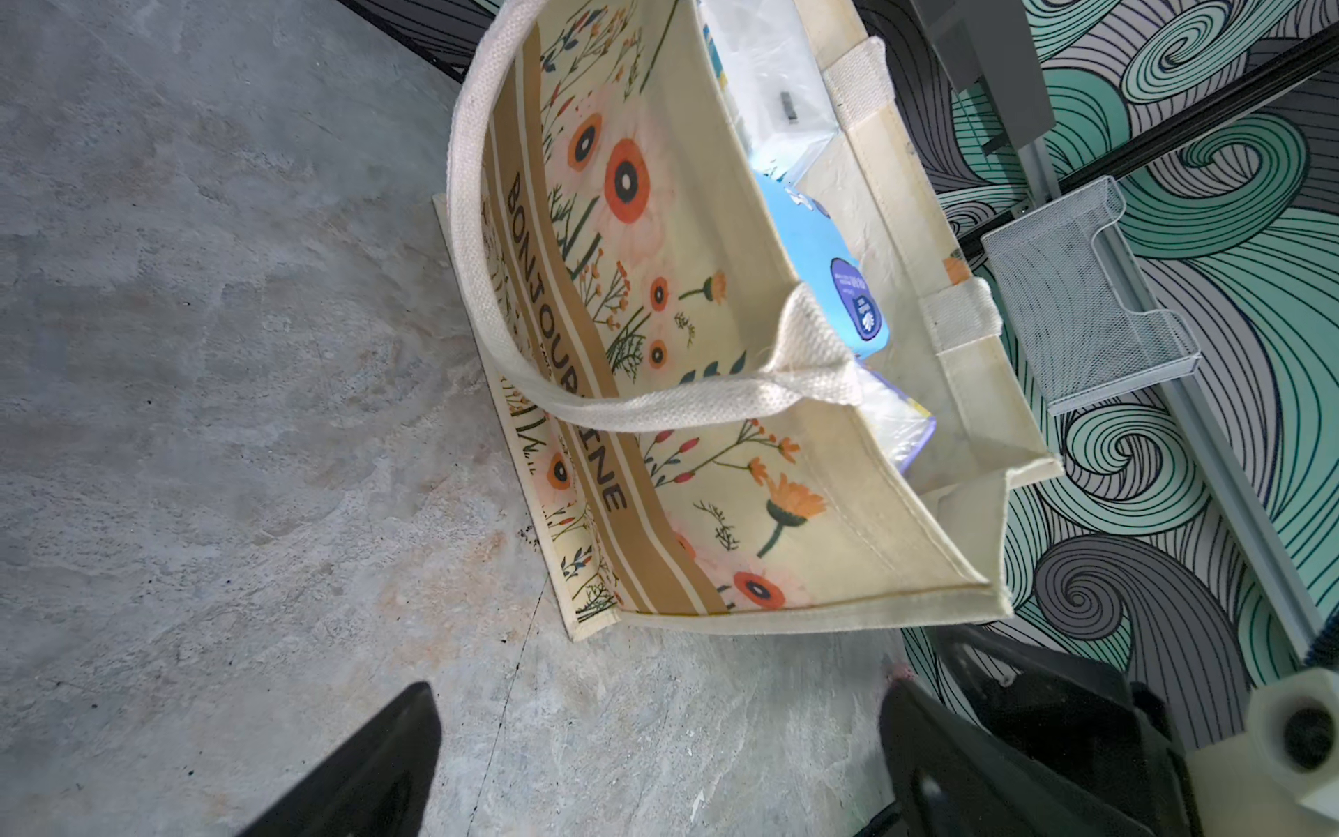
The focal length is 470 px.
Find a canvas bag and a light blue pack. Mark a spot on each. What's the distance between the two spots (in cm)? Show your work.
Canvas bag: at (736, 515), depth ≈ 19.0 cm
Light blue pack: at (816, 245), depth ≈ 23.8 cm
Offset across the image ≈ 12.9 cm
Depth offset = 23.8 − 19.0 = 4.8 cm
Total distance = √(offset across the image² + depth offset²) = √(12.9² + 4.8²) = 13.8 cm
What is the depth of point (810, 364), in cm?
13.5
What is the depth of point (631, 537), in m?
0.27
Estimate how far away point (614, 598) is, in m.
0.35
